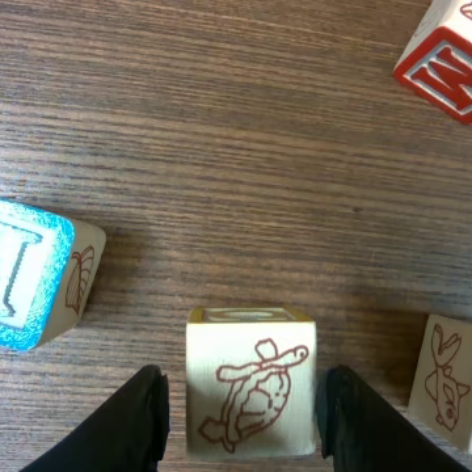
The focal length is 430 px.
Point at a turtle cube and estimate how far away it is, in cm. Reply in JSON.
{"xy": [251, 401], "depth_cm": 9.2}
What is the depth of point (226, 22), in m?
0.124
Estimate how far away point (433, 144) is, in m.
0.129
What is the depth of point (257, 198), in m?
0.123
